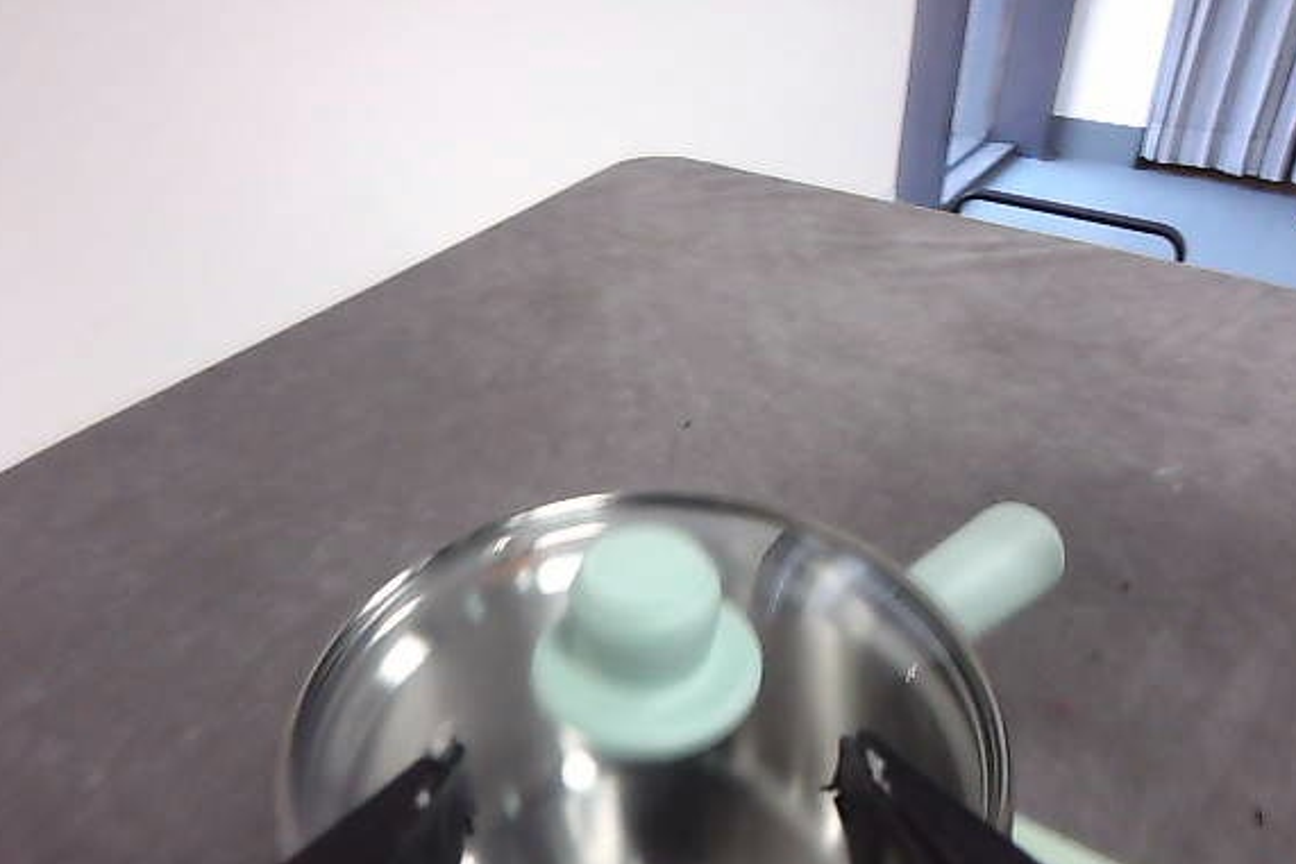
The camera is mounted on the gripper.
(1) Does the mint-green knob @ 650,663 measure wider than 0.017 metres across? Return a boolean.
Solution: True
(2) distance camera the mint-green knob @ 650,663
Solution: ~0.208 metres.
